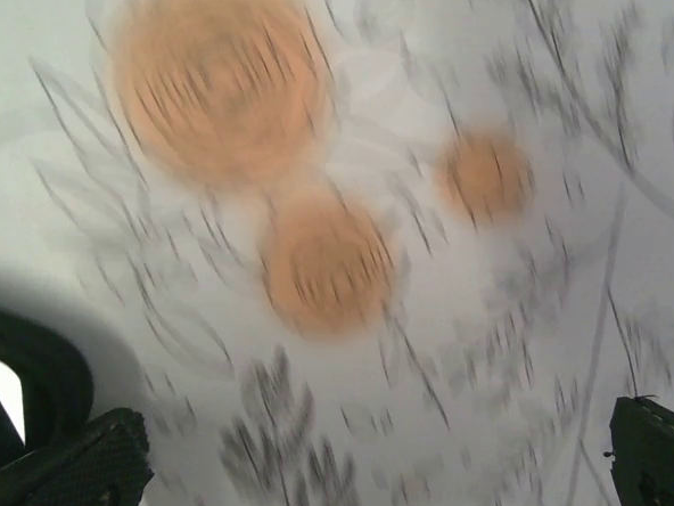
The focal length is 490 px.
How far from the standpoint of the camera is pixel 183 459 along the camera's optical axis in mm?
102

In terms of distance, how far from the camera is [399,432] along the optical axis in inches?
4.30

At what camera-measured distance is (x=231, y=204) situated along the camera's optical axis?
9.6 centimetres

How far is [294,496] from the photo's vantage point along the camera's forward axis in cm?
10.8

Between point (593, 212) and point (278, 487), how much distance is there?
0.094 metres

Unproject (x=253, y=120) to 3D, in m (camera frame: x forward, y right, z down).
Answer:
(0.094, -0.016, -0.025)

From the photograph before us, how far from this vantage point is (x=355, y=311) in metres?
0.103

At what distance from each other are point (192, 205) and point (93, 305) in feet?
0.087

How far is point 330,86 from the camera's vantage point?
0.095 meters

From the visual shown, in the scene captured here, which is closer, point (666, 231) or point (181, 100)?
point (181, 100)

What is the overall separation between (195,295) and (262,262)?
0.57 inches

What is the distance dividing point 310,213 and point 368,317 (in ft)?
0.083

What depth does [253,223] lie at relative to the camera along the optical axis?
97mm

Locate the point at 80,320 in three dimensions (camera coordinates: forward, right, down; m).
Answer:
(0.095, -0.048, 0.013)

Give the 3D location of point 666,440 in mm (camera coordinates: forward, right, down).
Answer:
(71, 51, 29)

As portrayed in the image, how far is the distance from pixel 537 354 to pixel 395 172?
0.055 m

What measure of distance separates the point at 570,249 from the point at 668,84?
0.144ft

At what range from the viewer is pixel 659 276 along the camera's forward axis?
0.373ft

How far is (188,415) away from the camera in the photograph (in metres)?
0.101
